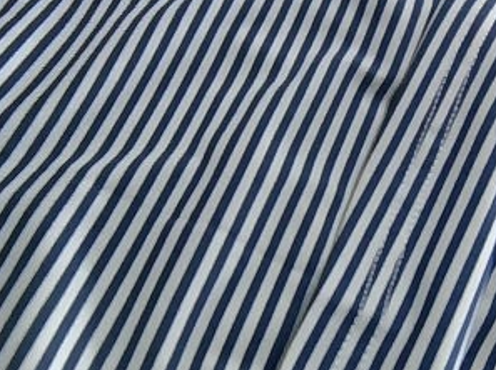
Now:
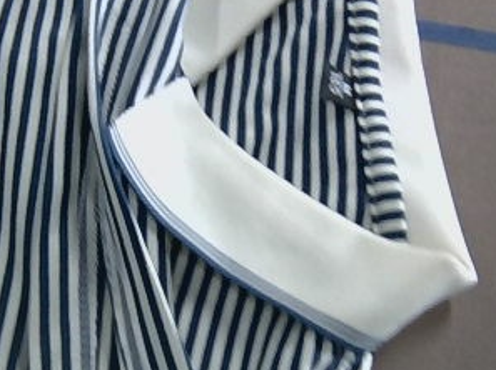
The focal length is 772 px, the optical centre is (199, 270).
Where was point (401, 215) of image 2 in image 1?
out of view
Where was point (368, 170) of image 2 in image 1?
out of view
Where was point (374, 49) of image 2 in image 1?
out of view
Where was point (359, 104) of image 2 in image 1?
out of view
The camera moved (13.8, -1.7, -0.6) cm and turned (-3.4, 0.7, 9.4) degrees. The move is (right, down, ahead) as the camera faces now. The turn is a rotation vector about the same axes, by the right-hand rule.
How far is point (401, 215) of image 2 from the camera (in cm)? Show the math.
In image 1: out of view, so can't triangulate
Depth by eye ≈ 24.9 cm
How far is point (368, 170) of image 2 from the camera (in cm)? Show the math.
In image 1: out of view, so can't triangulate
Depth by eye ≈ 25.6 cm
